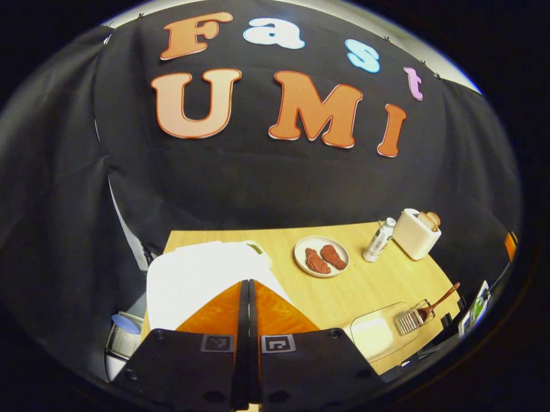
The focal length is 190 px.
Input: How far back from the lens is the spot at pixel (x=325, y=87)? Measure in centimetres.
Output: approx. 50.4 cm
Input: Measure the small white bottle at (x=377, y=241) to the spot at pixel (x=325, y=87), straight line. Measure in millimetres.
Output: approx. 616 mm
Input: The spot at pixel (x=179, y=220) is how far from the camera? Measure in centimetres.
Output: approx. 74.9 cm
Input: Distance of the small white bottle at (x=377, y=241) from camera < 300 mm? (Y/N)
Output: N
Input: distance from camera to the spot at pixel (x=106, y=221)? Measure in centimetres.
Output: approx. 55.2 cm
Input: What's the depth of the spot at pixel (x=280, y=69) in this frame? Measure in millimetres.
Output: approx. 448 mm
